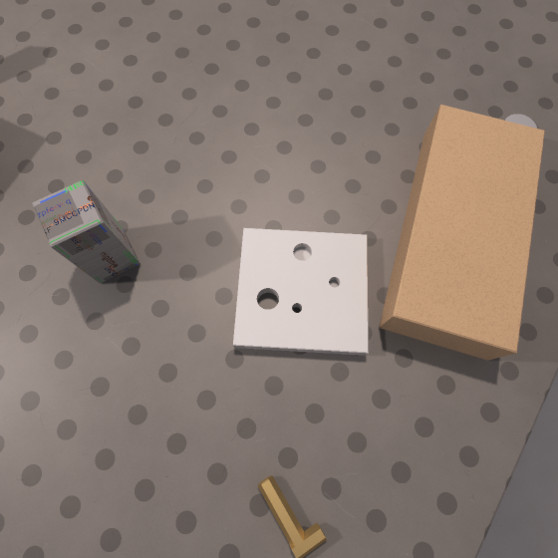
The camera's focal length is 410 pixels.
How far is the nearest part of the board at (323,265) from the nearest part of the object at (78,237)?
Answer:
2.6 in.
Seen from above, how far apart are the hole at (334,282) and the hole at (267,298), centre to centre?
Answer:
1.7 in.
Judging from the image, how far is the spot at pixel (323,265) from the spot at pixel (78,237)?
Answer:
5.5 in.
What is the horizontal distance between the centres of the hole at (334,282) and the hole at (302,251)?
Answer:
1.1 in.
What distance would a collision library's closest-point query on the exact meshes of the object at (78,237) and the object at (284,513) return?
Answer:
5.9 in.
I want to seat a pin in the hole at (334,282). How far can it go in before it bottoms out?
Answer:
0.2 in.
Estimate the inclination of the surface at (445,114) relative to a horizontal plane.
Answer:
1°.
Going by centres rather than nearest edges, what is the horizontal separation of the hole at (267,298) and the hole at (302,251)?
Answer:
1.5 in.
